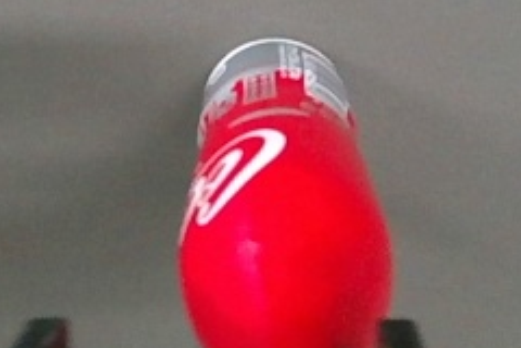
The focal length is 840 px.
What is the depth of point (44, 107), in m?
0.298
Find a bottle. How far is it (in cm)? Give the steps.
Position in the image: (283, 235)
Edge pixels: (189, 314), (385, 314)
Apparent size = 385 − 189 = 196 px
Actual size ≈ 3.9 cm
Distance = focal length × actual size ÷ apparent size = 840 × 3.9 ÷ 196 = 16.7 cm
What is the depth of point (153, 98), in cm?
29.9
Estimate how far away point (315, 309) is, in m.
0.155
